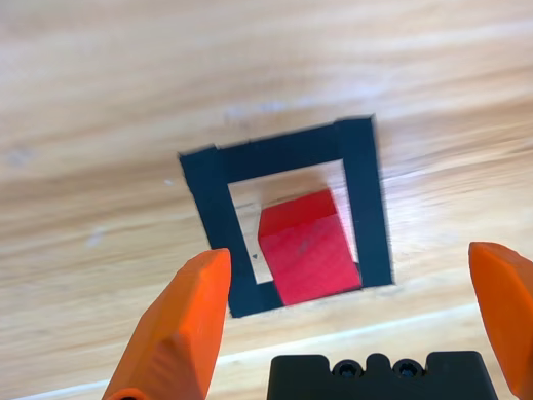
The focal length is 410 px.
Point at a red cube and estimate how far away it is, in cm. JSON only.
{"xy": [302, 241], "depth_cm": 18.8}
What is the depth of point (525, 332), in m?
0.101
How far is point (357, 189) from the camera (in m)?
0.223
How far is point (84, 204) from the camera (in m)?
0.213
